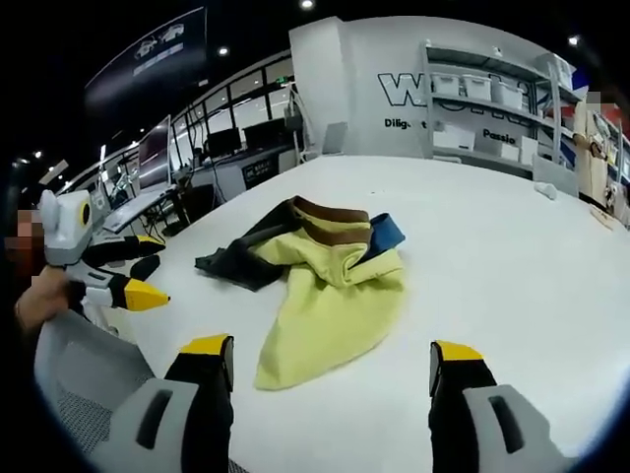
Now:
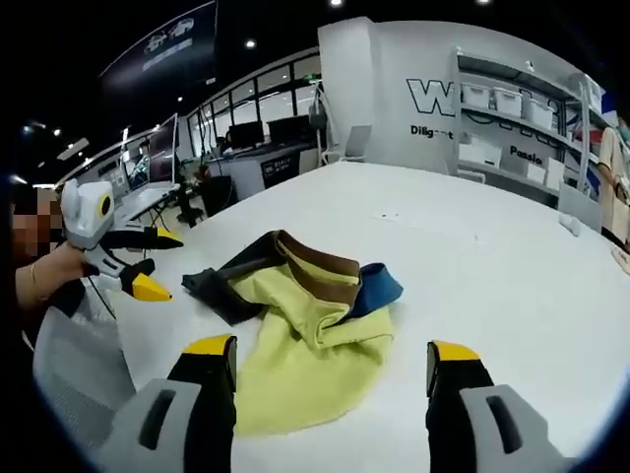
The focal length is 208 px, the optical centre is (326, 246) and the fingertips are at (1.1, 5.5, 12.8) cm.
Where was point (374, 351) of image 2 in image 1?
[393, 283]
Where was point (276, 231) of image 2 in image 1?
[290, 198]
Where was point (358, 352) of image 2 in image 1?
[378, 288]
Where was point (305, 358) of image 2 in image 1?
[333, 300]
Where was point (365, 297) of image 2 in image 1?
[377, 240]
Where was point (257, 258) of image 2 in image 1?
[275, 225]
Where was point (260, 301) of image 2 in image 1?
[283, 260]
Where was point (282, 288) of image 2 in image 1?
[303, 244]
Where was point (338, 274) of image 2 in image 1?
[352, 223]
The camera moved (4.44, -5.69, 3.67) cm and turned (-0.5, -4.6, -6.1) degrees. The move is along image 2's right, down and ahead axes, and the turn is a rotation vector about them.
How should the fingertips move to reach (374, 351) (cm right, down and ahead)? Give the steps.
Match in image 1: (393, 283)
Lens distortion: too large to triangulate
Depth by eye ≈ 18.9 cm
Right of the camera ≈ 4.9 cm
Down from the camera ≈ 10.7 cm
From the fingertips = (right, down, depth) − fingertips = (4.9, 10.7, 18.9) − (1.1, 5.5, 12.8) = (3.8, 5.2, 6.1) cm
If I closed now, would that point be between the fingertips? no
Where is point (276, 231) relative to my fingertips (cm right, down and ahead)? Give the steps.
Match in image 1: (290, 198)
Lens distortion: small
With the camera's turn undone = (290, 198) rotated by (0.5, 4.6, 6.1) degrees = (312, 194)
Disparity in y = 194 − 231 = -37 px
Pixels from centre = 194 − 246 = -52 px
Depth = (focal length × move down − pixels from centre × move ahead) ÷ disparity = (208 × (-5.69) − (-52) × 3.67) ÷ (-37) = (-1183.52 − (-190.84)) ÷ (-37) = -992.68 ÷ (-37) = 26.8 cm
Right of the camera ≈ -6.6 cm
Down from the camera ≈ -2.0 cm
From the fingertips = (right, down, depth) − fingertips = (-6.6, -2.0, 26.8) − (1.1, 5.5, 12.8) = (-7.7, -7.5, 14.0) cm
If I closed now, would that point be between the fingertips? no
